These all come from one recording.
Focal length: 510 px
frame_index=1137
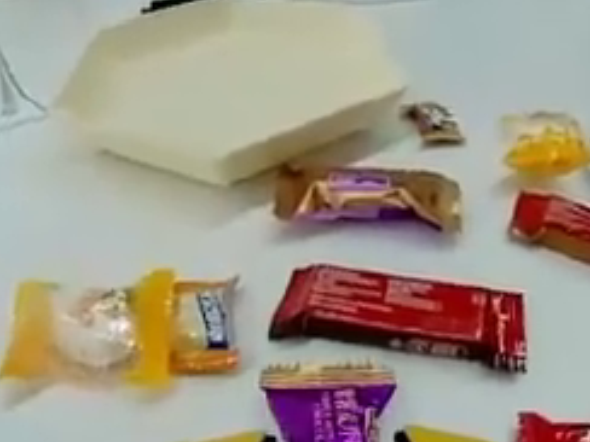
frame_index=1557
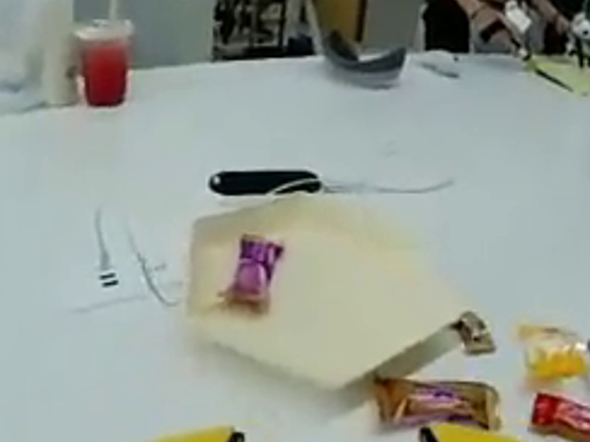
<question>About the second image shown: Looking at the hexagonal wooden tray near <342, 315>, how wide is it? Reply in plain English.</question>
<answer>I'd estimate 20.3 cm.</answer>
